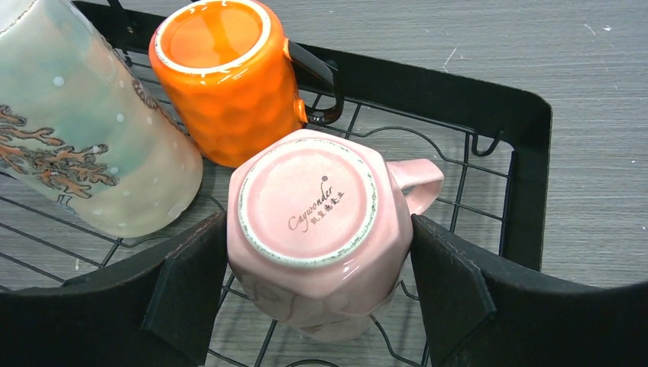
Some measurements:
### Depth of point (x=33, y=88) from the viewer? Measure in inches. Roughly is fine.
5

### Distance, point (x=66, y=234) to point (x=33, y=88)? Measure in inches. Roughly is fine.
6

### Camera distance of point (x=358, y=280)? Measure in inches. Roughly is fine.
4

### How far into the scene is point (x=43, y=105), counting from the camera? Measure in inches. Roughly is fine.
5

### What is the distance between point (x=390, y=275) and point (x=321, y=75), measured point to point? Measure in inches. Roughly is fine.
6

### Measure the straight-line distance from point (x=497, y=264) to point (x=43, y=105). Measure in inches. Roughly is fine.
7

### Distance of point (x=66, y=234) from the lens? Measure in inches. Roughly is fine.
10

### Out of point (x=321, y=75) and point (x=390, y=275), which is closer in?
point (x=390, y=275)

